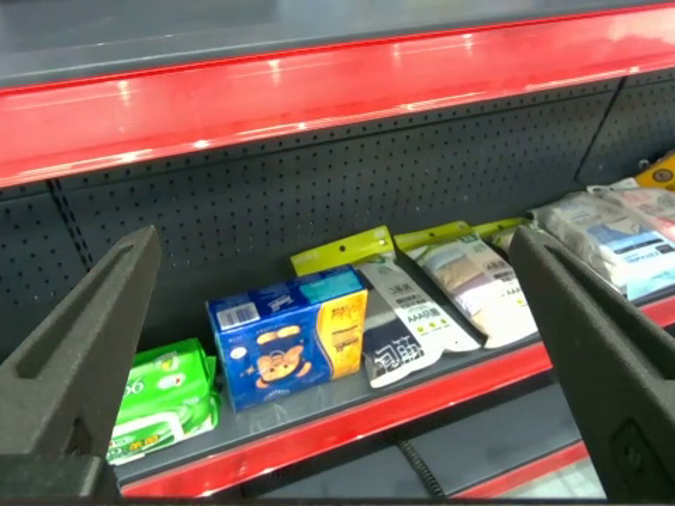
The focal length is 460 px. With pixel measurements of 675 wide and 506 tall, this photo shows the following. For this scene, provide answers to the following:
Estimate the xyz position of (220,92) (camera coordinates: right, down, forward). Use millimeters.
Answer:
(-57, -78, 220)

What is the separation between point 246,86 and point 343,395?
414mm

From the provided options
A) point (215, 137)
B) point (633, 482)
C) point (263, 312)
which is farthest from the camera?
point (263, 312)

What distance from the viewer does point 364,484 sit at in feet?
2.775

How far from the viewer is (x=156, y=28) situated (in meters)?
0.236

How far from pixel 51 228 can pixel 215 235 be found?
200 millimetres

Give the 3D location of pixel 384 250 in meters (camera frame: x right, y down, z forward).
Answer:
(0.072, -0.002, 0.701)

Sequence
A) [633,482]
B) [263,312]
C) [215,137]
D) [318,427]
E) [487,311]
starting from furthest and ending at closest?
[487,311]
[318,427]
[263,312]
[215,137]
[633,482]

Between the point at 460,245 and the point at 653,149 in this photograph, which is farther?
the point at 653,149

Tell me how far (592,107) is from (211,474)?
0.778 metres

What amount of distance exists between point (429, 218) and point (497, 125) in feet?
0.562

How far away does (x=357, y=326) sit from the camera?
508 mm

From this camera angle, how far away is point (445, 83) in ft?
0.871

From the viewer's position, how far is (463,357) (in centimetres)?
59.3

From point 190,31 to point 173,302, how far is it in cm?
49.1

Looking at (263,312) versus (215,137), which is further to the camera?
(263,312)

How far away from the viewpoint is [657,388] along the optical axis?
81mm

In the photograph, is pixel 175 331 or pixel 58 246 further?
pixel 175 331

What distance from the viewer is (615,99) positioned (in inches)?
30.49

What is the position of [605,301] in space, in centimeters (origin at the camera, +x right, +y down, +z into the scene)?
(5.9, 1.1, 10.4)

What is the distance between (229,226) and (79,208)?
7.38 inches

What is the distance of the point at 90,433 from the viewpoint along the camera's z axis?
8.3cm

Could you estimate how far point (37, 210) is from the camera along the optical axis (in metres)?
0.499
